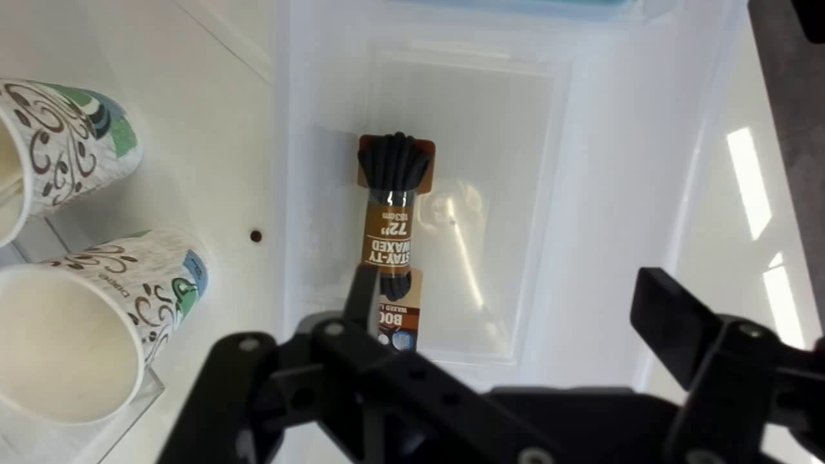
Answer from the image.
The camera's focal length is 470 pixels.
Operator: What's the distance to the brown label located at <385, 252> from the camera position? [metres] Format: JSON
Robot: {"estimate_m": 0.289}
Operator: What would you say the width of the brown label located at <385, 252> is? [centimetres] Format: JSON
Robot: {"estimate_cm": 2.8}
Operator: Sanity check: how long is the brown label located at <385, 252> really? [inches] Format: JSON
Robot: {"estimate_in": 1.7}
